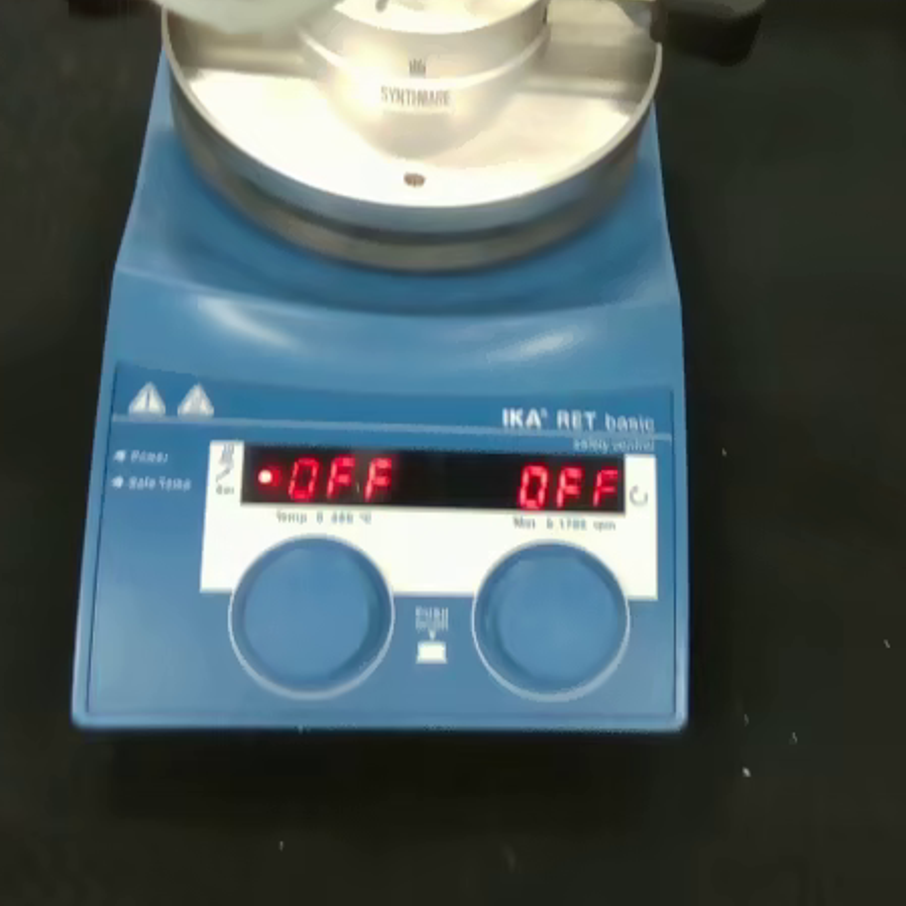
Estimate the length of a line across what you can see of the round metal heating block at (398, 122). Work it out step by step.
Actual span ≈ 13.5 cm
Opposite edges: (202, 171), (660, 57)
Span in the image = √((660 − 202)² + (171 − 57)²) = 472 px
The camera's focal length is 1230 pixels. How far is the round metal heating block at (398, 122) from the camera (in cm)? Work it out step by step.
Distance from the camera = focal length × actual span ÷ span in the image = 1230 × 13.5 ÷ 472 = 35.2 cm
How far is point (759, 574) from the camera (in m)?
0.381
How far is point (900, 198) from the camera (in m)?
0.470
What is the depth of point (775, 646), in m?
0.369
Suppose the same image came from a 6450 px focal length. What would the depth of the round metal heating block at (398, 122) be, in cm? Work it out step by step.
Distance from the camera = focal length × actual span ÷ span in the image = 6450 × 13.5 ÷ 472 = 184.5 cm
